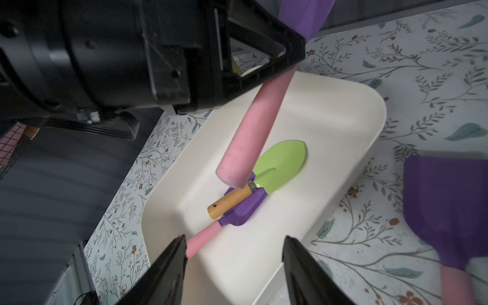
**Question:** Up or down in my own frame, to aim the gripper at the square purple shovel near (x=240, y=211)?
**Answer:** It's down in the gripper's frame.

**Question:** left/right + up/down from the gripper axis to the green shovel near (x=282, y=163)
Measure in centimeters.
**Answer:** Shift 7.6 cm to the right and 6.2 cm down.

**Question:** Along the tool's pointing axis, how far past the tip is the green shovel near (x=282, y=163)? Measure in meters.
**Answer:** Roughly 0.188 m ahead of the tips.

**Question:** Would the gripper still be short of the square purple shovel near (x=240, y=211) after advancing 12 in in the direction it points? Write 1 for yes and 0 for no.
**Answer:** 0

